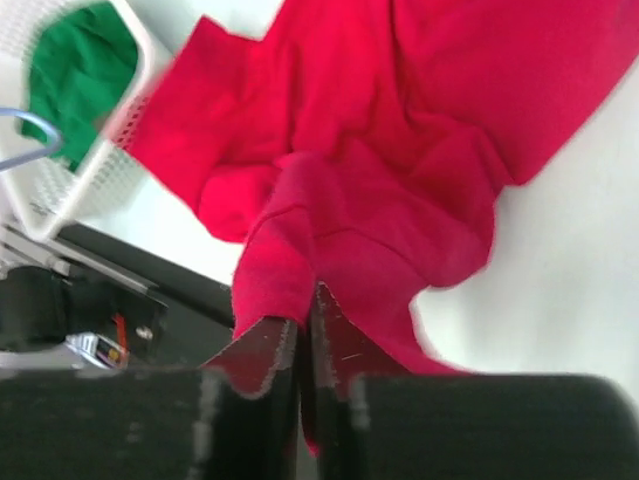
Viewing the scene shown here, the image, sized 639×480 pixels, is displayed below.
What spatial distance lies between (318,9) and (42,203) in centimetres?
38.5

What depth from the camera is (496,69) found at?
311 millimetres

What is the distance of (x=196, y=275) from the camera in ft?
1.657

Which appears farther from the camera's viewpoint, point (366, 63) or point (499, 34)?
point (366, 63)

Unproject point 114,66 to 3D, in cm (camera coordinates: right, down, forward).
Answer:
(-22.0, -18.6, 47.9)

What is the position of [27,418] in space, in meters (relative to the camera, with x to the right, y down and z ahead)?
(-0.021, 0.013, 0.032)

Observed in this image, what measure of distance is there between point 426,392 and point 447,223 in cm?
26.7

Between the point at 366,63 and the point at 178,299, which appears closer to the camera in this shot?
the point at 366,63

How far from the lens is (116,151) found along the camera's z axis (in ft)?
1.503

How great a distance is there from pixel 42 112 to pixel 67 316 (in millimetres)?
231

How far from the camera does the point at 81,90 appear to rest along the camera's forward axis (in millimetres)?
475

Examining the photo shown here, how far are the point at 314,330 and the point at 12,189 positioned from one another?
55.7 centimetres

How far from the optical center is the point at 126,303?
0.553 metres

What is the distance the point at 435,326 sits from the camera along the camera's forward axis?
0.363 m

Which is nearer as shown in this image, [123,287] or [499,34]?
[499,34]

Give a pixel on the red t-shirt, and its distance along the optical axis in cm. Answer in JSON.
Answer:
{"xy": [398, 128], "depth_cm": 35.9}

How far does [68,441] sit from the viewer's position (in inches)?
1.23

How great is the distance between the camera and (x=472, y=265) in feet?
1.007
